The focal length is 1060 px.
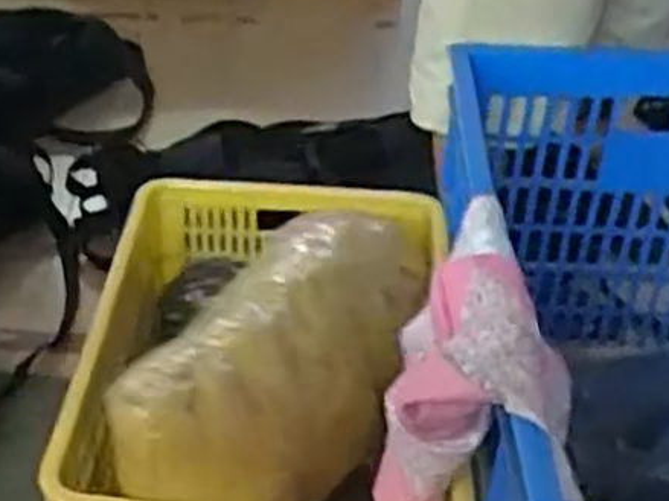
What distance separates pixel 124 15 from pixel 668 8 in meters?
1.510

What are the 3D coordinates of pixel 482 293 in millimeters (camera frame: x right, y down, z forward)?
(134, 40, 1002)

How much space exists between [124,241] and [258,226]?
0.629ft

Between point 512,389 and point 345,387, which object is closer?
point 512,389

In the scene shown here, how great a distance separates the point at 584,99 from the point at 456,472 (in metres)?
0.643

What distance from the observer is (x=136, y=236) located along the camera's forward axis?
149.7 cm

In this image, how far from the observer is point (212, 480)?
3.432 ft

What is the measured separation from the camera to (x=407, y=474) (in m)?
1.038

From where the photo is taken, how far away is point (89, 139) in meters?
2.117

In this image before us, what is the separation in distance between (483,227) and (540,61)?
0.472m

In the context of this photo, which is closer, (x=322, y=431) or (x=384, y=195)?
(x=322, y=431)

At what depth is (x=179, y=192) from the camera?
1491mm

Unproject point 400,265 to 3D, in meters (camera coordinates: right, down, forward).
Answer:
(0.078, 0.019, 1.304)

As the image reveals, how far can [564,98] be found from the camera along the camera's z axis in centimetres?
149.6

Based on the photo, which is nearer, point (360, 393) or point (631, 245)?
point (360, 393)

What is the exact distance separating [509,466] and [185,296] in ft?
2.232

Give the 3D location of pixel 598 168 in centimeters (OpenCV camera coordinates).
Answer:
(36.7, -11.6, 155.4)

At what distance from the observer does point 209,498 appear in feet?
3.424

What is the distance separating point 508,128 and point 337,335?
1.523 ft

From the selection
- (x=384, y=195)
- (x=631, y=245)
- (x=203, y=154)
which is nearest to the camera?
(x=384, y=195)

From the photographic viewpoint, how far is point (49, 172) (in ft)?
6.545

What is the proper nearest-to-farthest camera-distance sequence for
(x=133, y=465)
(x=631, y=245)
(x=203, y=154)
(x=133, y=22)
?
1. (x=133, y=465)
2. (x=631, y=245)
3. (x=203, y=154)
4. (x=133, y=22)

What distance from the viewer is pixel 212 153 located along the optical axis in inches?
76.54
